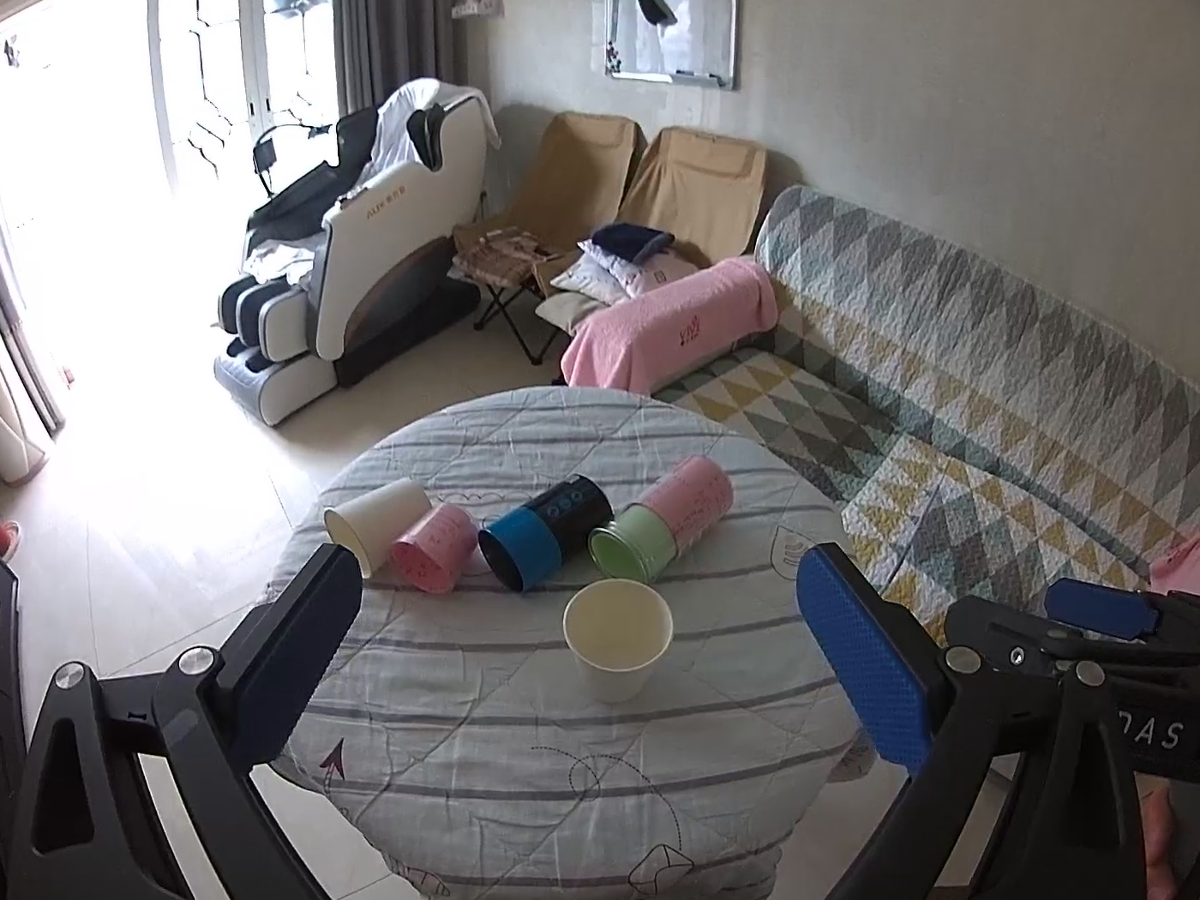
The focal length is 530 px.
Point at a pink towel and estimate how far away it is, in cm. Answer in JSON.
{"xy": [641, 344], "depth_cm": 112.7}
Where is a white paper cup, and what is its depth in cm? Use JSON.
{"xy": [618, 626], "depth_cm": 34.7}
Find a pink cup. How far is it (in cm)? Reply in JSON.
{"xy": [432, 552], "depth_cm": 40.6}
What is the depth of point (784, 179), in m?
1.477
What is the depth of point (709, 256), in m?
1.649
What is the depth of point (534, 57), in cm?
206.1
